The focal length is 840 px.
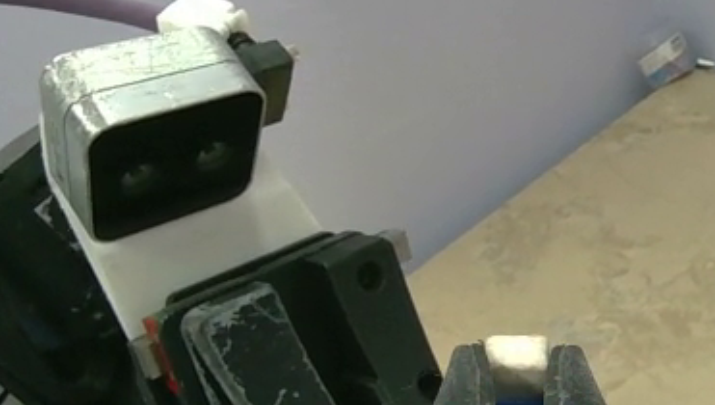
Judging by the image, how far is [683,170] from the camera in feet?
2.387

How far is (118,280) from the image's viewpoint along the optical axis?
21.2cm

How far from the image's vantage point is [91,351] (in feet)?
0.923

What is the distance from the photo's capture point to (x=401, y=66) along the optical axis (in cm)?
82.1

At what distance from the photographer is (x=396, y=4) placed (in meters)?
0.804

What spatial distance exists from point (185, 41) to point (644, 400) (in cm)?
43.6

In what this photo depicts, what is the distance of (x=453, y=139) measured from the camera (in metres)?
0.858

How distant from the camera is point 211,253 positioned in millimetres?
220

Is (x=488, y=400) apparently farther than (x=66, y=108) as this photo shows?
No

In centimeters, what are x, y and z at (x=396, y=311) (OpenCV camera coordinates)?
(1.0, 2.8, 21.8)

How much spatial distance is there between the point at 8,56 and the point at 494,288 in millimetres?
424

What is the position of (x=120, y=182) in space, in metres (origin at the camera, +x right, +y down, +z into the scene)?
(-0.051, -0.004, 0.198)

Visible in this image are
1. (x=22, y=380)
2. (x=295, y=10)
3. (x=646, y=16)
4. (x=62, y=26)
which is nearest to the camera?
(x=22, y=380)

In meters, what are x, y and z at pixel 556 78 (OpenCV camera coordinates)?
(0.212, -0.133, 0.882)

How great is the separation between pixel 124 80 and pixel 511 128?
0.720 metres

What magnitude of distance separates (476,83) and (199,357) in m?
0.688

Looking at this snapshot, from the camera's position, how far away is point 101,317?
0.900 ft

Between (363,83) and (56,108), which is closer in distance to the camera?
(56,108)

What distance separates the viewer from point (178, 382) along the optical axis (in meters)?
0.205

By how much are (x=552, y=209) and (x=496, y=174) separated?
0.109m

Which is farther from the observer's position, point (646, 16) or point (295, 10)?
point (646, 16)

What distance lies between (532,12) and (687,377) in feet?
1.492

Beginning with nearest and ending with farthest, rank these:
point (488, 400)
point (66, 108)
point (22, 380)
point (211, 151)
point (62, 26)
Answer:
point (488, 400) < point (66, 108) < point (211, 151) < point (22, 380) < point (62, 26)
